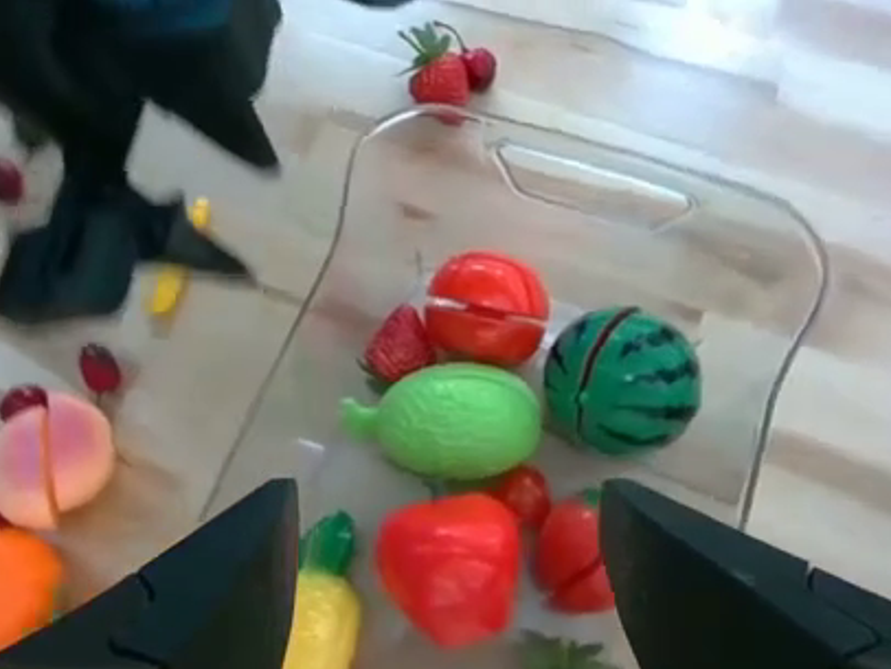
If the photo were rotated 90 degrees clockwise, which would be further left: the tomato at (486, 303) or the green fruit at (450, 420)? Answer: The green fruit.
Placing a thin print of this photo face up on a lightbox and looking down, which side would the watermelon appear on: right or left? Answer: Right.
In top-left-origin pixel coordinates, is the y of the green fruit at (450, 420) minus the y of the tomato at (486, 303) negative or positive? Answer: Positive.
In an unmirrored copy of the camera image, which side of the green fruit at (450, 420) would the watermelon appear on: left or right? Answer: Right.
